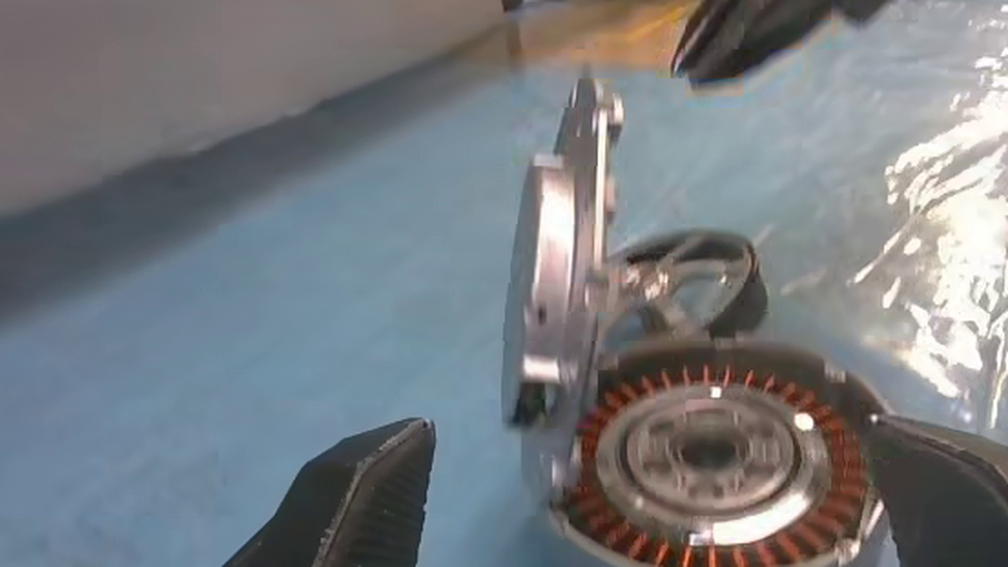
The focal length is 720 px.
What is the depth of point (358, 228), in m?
0.407
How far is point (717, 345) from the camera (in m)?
0.214
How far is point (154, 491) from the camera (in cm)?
23.8
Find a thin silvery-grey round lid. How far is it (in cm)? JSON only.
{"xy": [558, 287], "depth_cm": 13.2}
